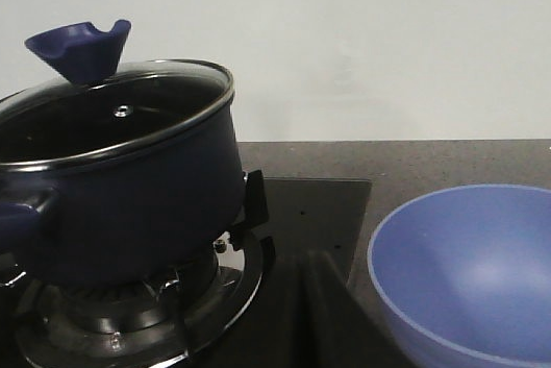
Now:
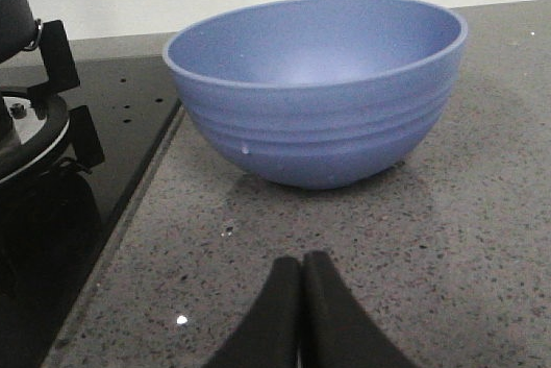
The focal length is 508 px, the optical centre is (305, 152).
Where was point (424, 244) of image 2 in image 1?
out of view
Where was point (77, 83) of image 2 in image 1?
[267, 219]
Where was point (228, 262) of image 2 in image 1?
out of view
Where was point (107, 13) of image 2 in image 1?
[283, 122]
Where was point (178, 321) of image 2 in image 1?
out of view
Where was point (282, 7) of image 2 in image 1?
[467, 190]
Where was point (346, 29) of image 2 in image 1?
[532, 217]
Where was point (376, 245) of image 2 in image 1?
out of view
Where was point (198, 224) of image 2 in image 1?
out of view
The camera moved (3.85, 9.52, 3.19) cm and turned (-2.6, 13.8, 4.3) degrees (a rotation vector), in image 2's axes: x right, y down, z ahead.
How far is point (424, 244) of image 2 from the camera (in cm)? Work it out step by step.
Same point in image 1: out of view, so can't triangulate
Depth by eye ~ 22.0 cm
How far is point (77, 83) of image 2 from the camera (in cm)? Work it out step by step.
Same point in image 1: (267, 219)
Lens distortion: small
Without the rotation = (267, 219) rotated by (2.6, -13.8, -4.3) degrees = (144, 206)
Disparity in y = 206 - 83 = 123 px
Pixels from centre = 206 - 152 = 54 px
Depth = (focal length * move down - pixels from centre * move ahead) / disparity = (508 * 9.52 - 54 * 3.19) / 123 = (4836.16 - 172.26) / 123 = 4663.9 / 123 = 37.9 cm
